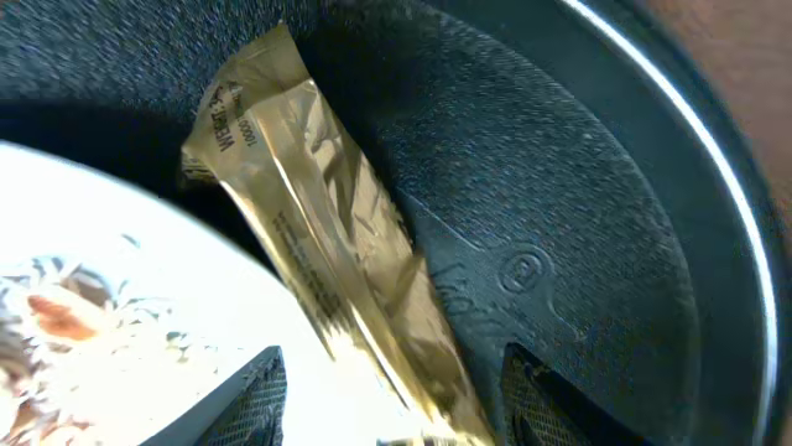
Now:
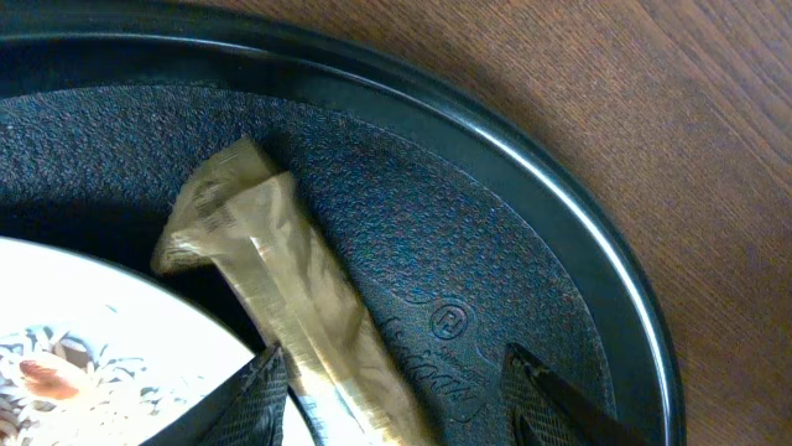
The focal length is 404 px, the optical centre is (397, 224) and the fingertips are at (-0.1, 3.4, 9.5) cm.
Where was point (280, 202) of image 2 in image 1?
[318, 115]
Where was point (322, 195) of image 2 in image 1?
[381, 108]
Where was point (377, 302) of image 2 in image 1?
[437, 245]
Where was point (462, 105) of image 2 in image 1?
out of view
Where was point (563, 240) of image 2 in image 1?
[671, 178]
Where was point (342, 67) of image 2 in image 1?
out of view
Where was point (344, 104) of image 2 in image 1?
out of view
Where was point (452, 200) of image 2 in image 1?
[539, 121]
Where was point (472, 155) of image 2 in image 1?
[573, 58]
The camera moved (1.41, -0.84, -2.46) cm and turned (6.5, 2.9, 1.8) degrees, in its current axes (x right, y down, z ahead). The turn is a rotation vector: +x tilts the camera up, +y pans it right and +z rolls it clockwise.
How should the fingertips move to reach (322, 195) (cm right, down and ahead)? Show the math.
Same point in image 1: (381, 108)
Lens distortion: small
Without the rotation = (381, 108) rotated by (-6.5, -2.9, -1.8) degrees = (358, 157)
Shift in y = 157 - 195 = -38 px
Pixels from centre = 157 - 224 = -67 px
Depth = (focal length * move down - pixels from centre * move ahead) / shift = (404 * (-0.84) - (-67) * (-2.46)) / (-38) = (-339.36 - 164.82) / (-38) = -504.18 / (-38) = 13.3 cm
Right of the camera = (x - centre x) * depth / focal length = (322 - 397) * 13.3 / 404 = -2.5 cm
Down from the camera = (y - centre y) * depth / focal length = (195 - 224) * 13.3 / 404 = -1.0 cm
Offset = (right, down, depth) - fingertips = (-2.5, -1.0, 13.3) - (-0.1, 3.4, 9.5) = (-2.4, -4.4, 3.8) cm
If I closed now, would that point be between the fingertips? no
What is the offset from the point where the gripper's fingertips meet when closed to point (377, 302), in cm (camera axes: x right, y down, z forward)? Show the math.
Same point in image 1: (437, 245)
Lens distortion: small
Without the rotation = (437, 245) rotated by (-6.5, -2.9, -1.8) degrees = (418, 290)
Shift in x = 418 - 377 = 41 px
Pixels from centre = 418 - 397 = 21 px
Depth = (focal length * move right - pixels from centre * move ahead) / shift = (404 * 1.41 - 21 * (-2.46)) / 41 = (569.64 - (-51.66)) / 41 = 621.3 / 41 = 15.2 cm
Right of the camera = (x - centre x) * depth / focal length = (377 - 397) * 15.2 / 404 = -0.8 cm
Down from the camera = (y - centre y) * depth / focal length = (302 - 224) * 15.2 / 404 = 2.9 cm
Offset = (right, down, depth) - fingertips = (-0.8, 2.9, 15.2) - (-0.1, 3.4, 9.5) = (-0.7, -0.5, 5.7) cm
If I closed now, would that point be between the fingertips? no
